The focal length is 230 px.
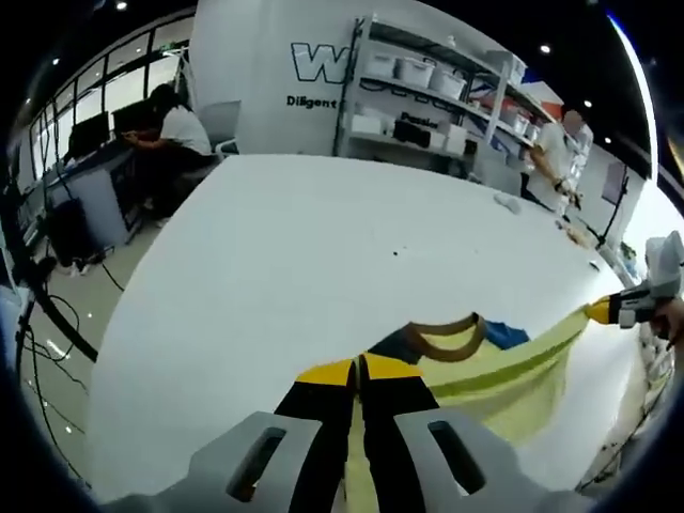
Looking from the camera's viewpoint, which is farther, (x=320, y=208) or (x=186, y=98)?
(x=186, y=98)

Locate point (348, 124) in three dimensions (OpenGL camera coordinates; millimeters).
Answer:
(15, 1092, -1655)

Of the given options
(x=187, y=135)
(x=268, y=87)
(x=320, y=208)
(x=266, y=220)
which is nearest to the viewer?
(x=266, y=220)

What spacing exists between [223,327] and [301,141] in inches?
94.63

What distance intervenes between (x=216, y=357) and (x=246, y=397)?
0.060 m

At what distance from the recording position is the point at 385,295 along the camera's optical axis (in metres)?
0.333

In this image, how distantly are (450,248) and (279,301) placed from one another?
37.1cm

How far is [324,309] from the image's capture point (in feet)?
0.976

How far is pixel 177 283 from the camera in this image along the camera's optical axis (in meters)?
0.276

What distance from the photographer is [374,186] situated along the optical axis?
0.666 m

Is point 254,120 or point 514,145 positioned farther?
point 514,145

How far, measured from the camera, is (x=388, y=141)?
1.791 meters

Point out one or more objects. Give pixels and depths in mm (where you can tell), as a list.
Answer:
- large white table (310, 257): 373 mm
- pale yellow T-shirt (513, 373)

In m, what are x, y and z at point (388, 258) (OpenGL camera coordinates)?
(0.074, -0.003, -0.404)

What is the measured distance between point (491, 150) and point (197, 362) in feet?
8.232

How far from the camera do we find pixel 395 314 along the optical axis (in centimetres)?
30.8

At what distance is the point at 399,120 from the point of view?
2.161m

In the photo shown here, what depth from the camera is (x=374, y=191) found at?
63.3 centimetres
